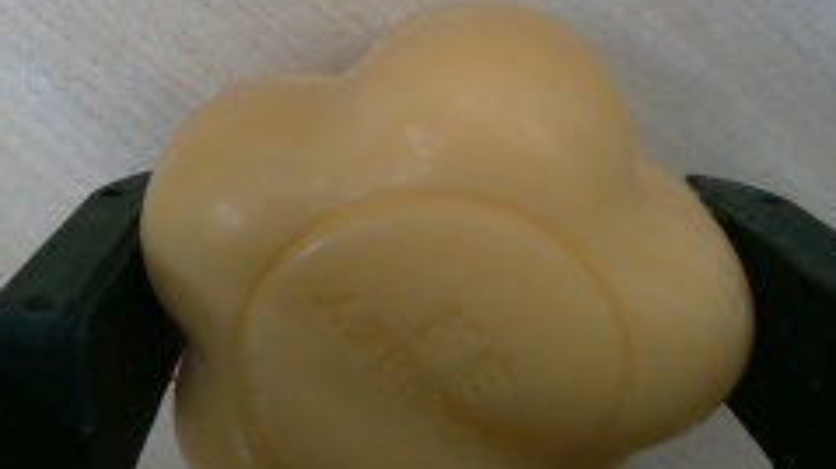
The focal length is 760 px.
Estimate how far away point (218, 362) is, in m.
0.07
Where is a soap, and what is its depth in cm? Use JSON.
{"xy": [452, 292], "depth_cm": 6.5}
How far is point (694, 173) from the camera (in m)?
0.11
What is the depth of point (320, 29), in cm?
10.8
